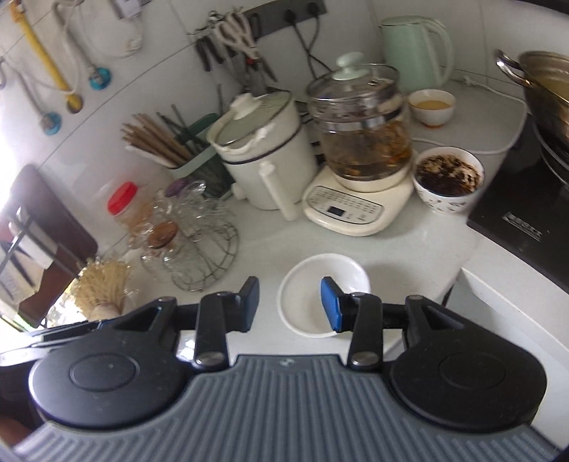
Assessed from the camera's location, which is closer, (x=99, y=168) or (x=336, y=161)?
(x=336, y=161)

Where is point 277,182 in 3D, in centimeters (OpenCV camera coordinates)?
(-1.8, -6.1, 41.0)

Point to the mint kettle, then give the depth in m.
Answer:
[414,50], 0.494 m

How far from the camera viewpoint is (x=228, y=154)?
1.439 ft

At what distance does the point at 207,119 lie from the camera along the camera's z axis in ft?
1.943

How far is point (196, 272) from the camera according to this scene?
0.482 meters

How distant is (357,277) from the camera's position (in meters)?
0.333

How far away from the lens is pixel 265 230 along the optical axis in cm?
50.3

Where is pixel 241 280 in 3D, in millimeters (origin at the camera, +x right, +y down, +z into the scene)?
(-81, 102, 444)

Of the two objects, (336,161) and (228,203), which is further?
(228,203)

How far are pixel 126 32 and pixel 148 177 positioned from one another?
365 mm

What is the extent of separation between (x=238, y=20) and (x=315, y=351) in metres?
0.612

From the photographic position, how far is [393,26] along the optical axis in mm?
480

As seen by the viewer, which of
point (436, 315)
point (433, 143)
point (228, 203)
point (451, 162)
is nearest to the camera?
point (436, 315)

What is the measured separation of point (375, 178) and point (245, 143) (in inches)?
8.49

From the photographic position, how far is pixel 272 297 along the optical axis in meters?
0.398

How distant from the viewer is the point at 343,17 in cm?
64.6

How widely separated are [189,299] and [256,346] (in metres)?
0.174

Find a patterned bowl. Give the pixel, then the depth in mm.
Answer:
(447, 180), 401 mm
